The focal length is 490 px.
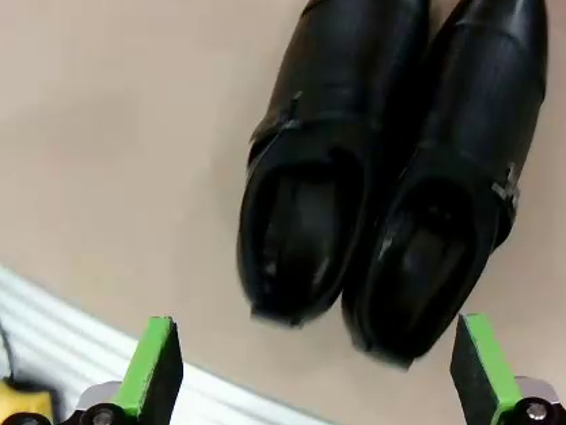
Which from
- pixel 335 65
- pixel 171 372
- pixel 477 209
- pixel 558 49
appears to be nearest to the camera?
pixel 171 372

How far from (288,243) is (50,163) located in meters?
0.240

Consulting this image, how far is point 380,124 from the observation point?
25.3 cm

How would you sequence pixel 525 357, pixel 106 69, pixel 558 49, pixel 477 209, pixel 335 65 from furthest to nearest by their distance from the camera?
pixel 106 69 > pixel 525 357 > pixel 558 49 > pixel 335 65 > pixel 477 209

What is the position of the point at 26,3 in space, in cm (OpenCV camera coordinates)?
(-23.5, -18.8, 37.6)

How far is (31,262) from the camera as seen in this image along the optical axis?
0.401m

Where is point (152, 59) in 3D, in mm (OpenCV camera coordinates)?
(-102, -118, 359)

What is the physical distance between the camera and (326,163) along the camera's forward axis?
25.7 cm

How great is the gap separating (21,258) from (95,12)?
0.226 meters

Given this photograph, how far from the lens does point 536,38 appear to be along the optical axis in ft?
0.892

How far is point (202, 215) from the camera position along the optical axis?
366 mm

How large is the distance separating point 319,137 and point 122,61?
20.1cm

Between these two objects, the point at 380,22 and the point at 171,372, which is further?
the point at 380,22

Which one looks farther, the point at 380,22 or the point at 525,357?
the point at 525,357

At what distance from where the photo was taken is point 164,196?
0.370 meters

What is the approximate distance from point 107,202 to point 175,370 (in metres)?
0.274

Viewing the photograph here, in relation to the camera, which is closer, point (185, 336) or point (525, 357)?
point (525, 357)

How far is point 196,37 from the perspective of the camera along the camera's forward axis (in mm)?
351

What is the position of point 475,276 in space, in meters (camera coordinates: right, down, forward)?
(0.107, 0.036, 0.257)

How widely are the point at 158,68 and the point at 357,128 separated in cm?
18.8

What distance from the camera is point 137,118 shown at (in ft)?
1.205

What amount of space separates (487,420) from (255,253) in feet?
0.609

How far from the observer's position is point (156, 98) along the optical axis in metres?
0.362
